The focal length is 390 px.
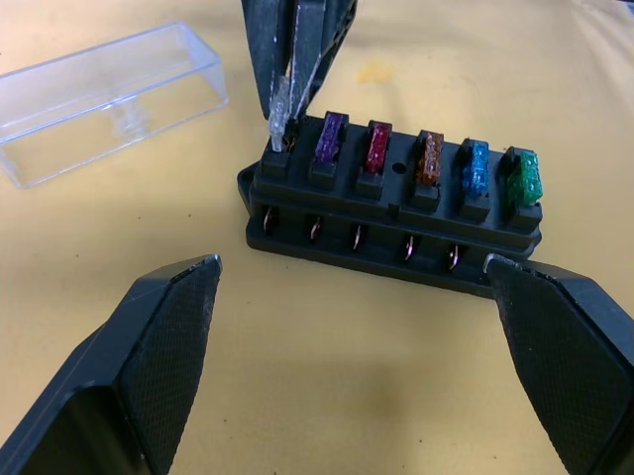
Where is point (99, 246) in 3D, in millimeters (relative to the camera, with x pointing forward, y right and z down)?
(136, -76, 3)

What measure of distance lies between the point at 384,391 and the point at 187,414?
0.196 feet

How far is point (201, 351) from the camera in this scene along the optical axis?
8.7cm

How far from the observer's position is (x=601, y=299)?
0.229 feet

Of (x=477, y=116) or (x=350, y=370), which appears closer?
(x=350, y=370)

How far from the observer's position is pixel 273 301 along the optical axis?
13.1 centimetres

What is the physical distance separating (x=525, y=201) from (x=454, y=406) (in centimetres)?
6.5

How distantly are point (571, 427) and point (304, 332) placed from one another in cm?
7.5

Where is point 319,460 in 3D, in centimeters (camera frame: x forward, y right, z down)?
(10.4, 0.1, 6.0)

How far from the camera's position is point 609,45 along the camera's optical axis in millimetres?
239

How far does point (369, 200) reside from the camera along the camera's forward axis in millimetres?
123

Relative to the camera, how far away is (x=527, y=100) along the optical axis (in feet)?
0.663

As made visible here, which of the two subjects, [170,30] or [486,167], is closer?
[486,167]

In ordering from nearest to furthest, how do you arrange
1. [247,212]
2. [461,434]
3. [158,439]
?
[158,439] → [461,434] → [247,212]

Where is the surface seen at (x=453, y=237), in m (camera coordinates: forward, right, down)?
(0.125, 0.044, 0.000)

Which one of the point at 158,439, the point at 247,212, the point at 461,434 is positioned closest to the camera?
the point at 158,439

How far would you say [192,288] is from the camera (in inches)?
3.23

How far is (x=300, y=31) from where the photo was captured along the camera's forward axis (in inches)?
4.26

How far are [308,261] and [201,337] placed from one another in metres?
0.060

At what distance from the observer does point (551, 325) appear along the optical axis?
0.075 meters

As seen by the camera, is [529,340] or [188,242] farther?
[188,242]

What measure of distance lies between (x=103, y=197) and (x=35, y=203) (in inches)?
0.95
